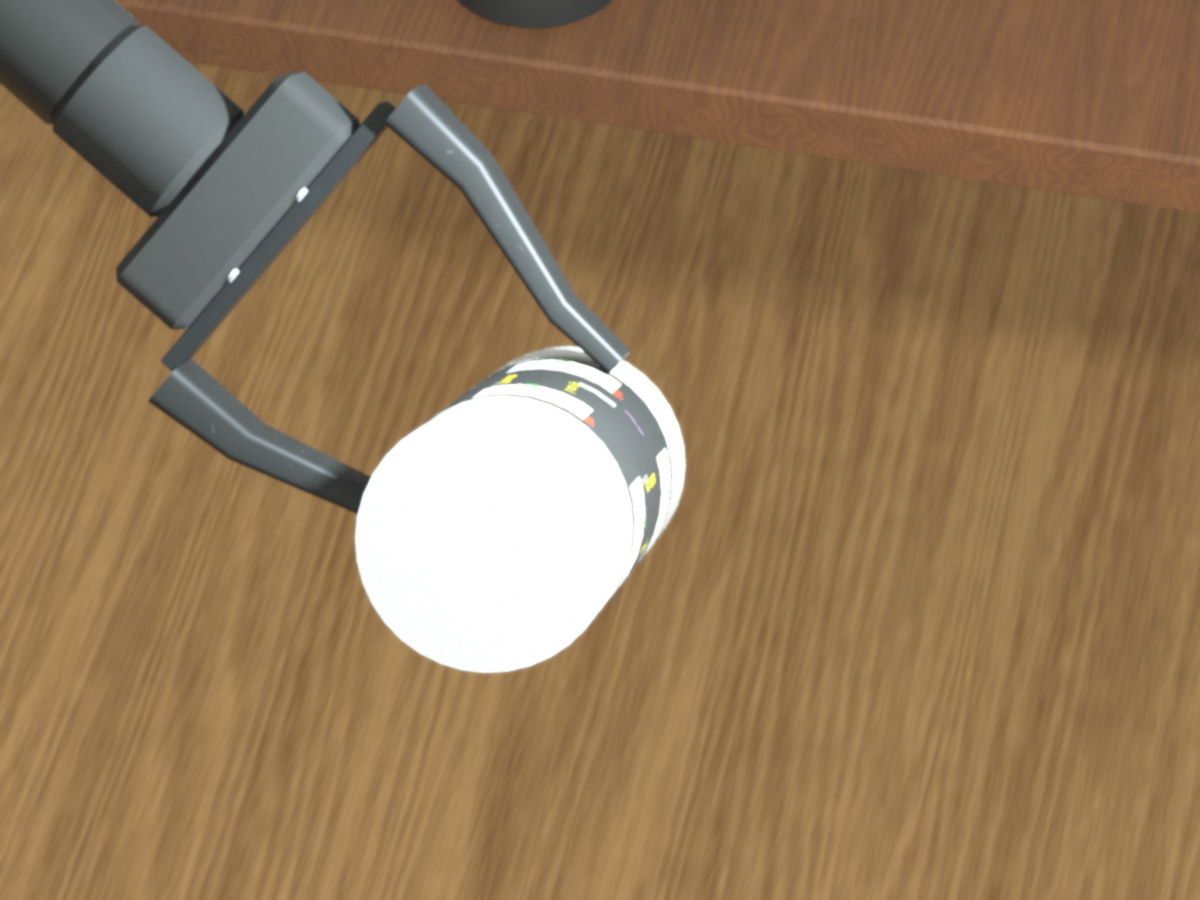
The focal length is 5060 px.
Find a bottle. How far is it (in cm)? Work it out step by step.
Pixel: (519, 510)
Opposite edges: (433, 417), (611, 596)
Apparent size = √((611 − 433)² + (596 − 417)²) = 252 px
True size ≈ 7.3 cm
Distance from the camera = focal length × true size / apparent size = 5060 × 7.3 / 252 = 146.6 cm
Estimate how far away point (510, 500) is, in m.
1.459
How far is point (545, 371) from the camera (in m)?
1.565
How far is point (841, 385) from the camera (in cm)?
312.2
